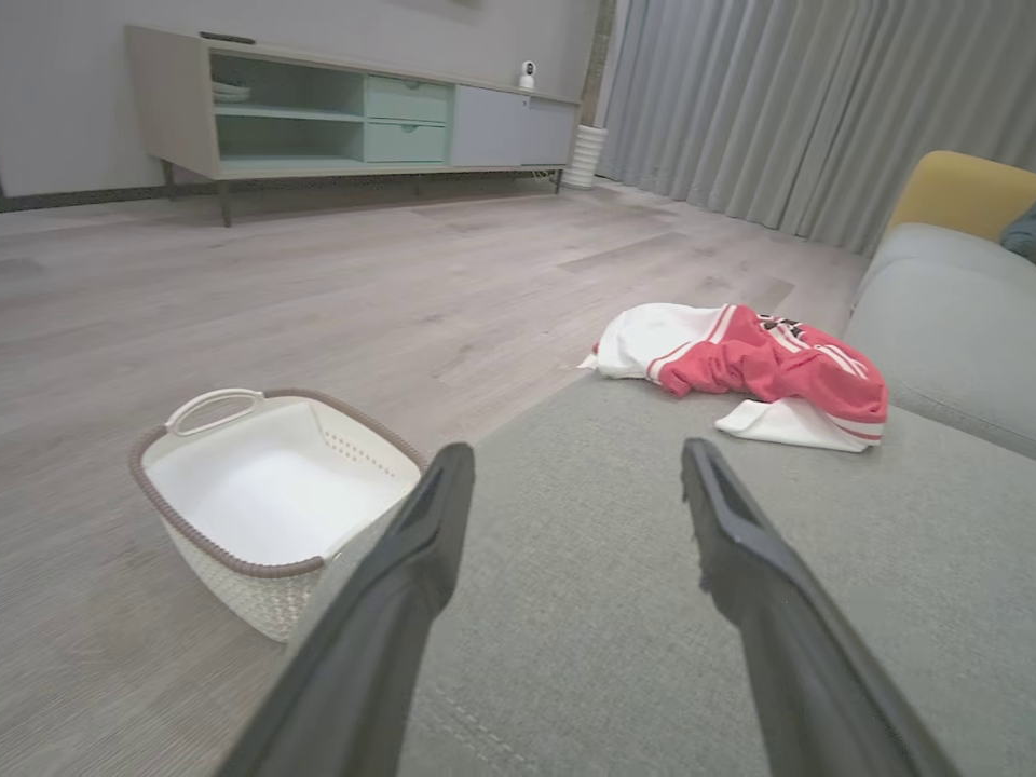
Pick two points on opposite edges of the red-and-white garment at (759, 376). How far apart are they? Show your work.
Physical size ≈ 24.2 cm
Edge pixels: (605, 332), (886, 413)
Size in pixels = √((886 - 605)² + (413 - 332)²) = 292 px
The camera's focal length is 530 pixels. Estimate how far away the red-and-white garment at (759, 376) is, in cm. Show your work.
Distance = focal length · physical size / size in pixels = 530 · 24.2 / 292 = 43.9 cm
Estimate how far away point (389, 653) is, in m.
0.066
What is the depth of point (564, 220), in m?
2.601
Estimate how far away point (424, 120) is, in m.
2.096
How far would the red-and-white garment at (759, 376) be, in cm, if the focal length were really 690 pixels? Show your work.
Distance = focal length · physical size / size in pixels = 690 · 24.2 / 292 = 57.2 cm
